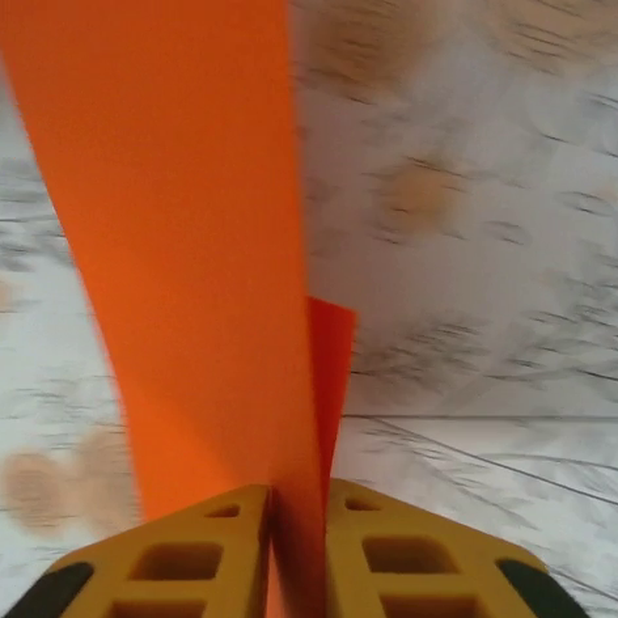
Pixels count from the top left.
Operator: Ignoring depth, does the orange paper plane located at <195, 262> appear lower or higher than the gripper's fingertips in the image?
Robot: Higher.
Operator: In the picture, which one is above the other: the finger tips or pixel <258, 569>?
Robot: The finger tips.
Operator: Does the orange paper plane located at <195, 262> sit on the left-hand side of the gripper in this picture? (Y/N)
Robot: Y.
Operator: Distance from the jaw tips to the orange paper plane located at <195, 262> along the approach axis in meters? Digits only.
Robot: 0.051
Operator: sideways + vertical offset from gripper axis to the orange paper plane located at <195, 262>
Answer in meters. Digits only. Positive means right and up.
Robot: -0.024, 0.029
